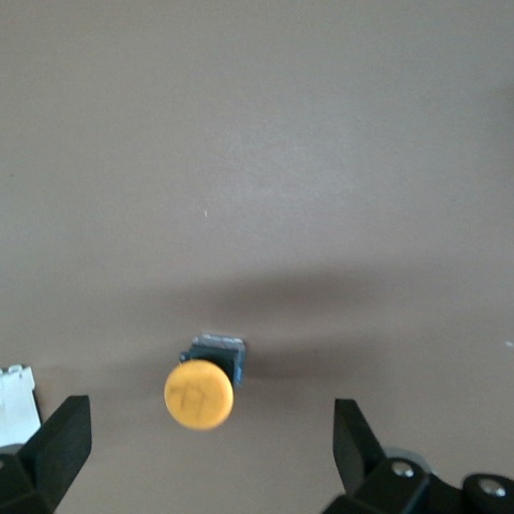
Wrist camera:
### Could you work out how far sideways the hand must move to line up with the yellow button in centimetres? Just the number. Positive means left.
1.3

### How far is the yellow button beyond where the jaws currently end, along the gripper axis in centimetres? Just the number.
6.5

